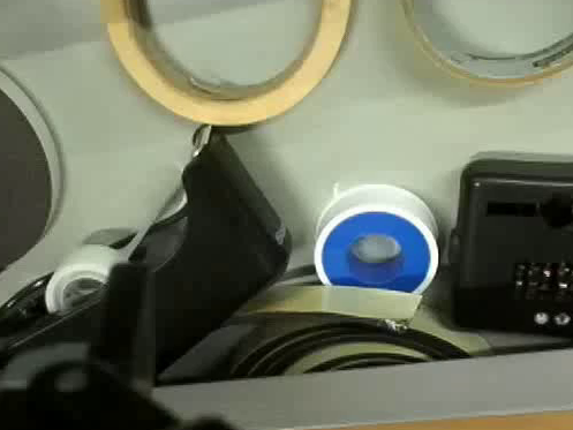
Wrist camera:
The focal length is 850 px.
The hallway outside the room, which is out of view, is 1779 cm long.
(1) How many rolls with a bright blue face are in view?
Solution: There is one roll with a bright blue face.
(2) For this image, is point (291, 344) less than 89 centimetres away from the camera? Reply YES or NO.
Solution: YES
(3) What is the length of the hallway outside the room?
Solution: The hallway is 1779 cm long.
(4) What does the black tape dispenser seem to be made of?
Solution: It seems to be made of plastic.
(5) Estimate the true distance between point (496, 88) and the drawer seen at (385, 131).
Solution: around 4.8 centimetres
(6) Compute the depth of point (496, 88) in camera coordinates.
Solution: around 35.8 centimetres
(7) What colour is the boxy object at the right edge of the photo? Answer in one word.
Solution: Black
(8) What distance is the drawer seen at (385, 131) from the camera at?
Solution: around 37.0 centimetres
